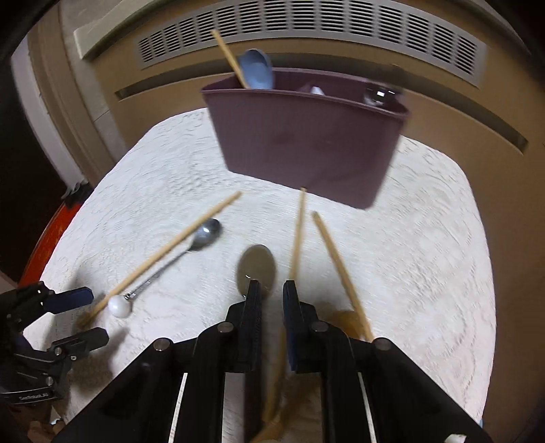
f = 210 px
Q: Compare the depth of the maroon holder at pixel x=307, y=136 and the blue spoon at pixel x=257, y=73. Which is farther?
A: the blue spoon
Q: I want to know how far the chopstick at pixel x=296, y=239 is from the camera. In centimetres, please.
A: about 17.9 centimetres
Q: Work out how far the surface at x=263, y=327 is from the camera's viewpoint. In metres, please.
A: about 0.140 metres
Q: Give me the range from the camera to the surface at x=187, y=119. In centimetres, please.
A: about 33.4 centimetres
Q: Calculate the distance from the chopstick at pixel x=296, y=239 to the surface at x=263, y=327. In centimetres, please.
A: about 7.9 centimetres
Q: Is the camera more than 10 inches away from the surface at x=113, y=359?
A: no
